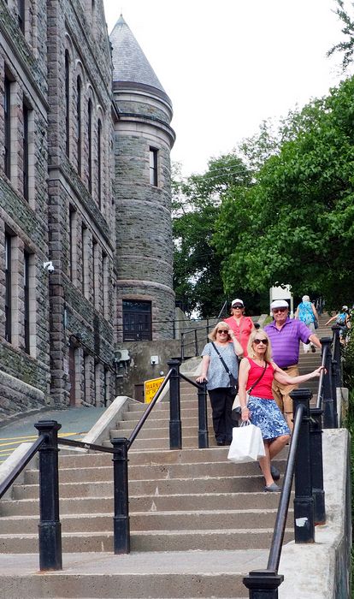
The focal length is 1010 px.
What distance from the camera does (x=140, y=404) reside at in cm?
1409

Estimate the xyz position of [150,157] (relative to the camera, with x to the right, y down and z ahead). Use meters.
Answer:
(-1.15, -6.10, 43.28)

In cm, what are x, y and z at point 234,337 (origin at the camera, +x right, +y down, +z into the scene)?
(66, 44, 1163)

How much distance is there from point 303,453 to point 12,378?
14.8 meters

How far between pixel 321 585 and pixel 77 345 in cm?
2302

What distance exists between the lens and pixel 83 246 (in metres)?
31.3

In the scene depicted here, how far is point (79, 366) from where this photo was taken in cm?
2931

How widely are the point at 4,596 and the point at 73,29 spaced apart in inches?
1008

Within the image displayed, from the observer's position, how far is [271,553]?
5.33 meters

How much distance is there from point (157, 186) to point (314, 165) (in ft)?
76.6

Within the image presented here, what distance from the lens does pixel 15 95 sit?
23578 mm

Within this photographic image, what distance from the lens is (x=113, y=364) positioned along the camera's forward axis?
3578 cm

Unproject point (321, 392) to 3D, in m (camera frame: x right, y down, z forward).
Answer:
(1.58, 1.01, 11.03)

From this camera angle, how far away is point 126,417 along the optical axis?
13.6 metres

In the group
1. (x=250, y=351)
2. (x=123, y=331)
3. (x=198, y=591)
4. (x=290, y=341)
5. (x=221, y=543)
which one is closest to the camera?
(x=198, y=591)

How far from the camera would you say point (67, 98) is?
29.5 m

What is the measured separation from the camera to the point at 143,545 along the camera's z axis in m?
8.41

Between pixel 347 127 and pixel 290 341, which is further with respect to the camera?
pixel 347 127

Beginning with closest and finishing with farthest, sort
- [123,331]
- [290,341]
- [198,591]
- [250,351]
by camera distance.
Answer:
[198,591], [250,351], [290,341], [123,331]

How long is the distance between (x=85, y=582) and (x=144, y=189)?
3640 cm

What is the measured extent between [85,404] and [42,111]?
8733 millimetres

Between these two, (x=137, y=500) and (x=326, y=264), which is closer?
(x=137, y=500)

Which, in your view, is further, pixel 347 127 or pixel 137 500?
pixel 347 127
